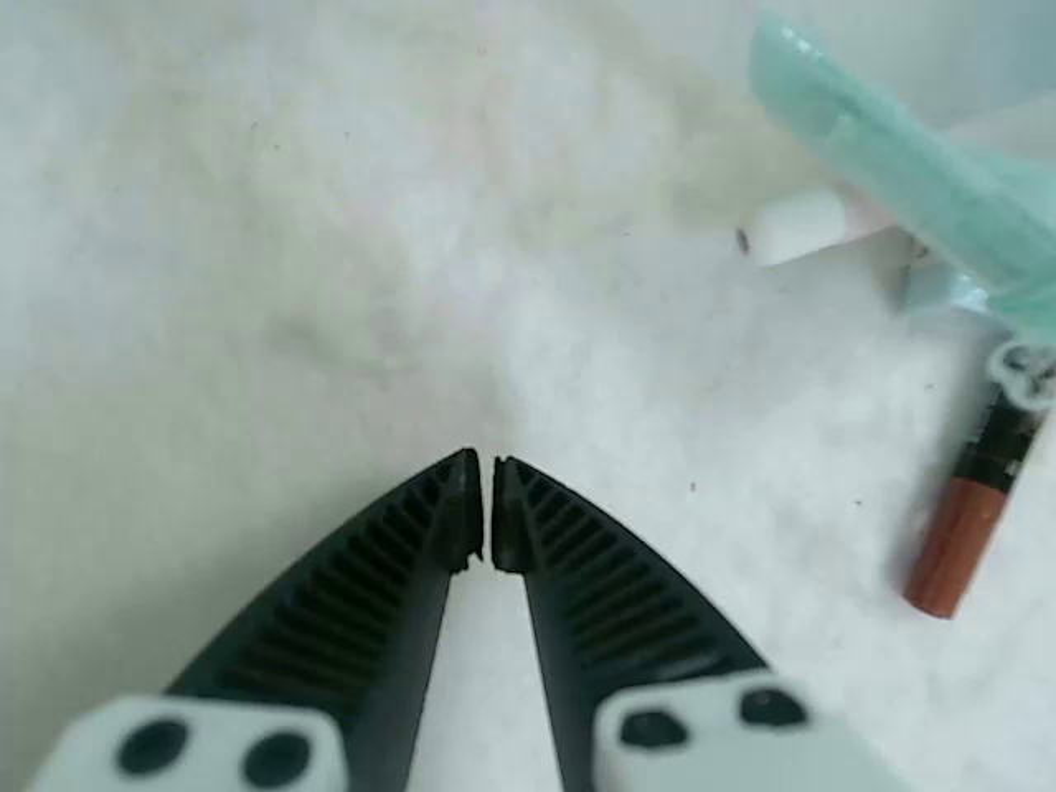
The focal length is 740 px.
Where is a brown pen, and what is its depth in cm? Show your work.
Pixel: (995, 454)
Endpoints: (925, 610), (1016, 407)
Span in pixels = √((1016 - 925)² + (610 - 407)²) = 222 px
Actual span ≈ 4.7 cm
Depth = focal length × actual span / span in pixels = 740 × 4.7 / 222 = 15.7 cm
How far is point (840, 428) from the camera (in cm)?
16.5
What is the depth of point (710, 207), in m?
0.169
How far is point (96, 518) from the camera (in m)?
0.154
